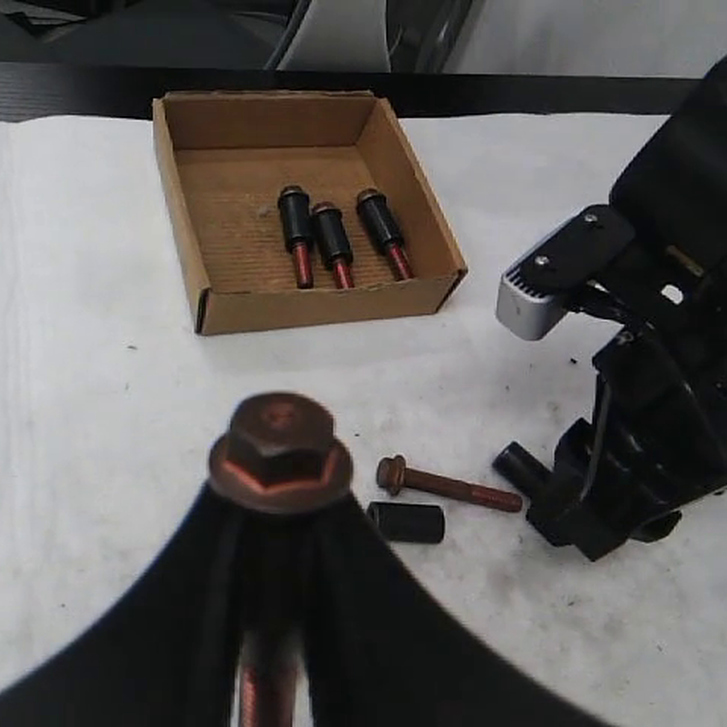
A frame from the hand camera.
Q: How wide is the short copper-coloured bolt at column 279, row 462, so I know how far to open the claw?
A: 1.9 cm, roughly.
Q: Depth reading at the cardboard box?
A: The camera is 50.2 cm from the cardboard box.
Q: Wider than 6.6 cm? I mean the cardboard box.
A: Yes
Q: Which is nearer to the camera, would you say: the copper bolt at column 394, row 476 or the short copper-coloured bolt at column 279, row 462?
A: Going with the short copper-coloured bolt.
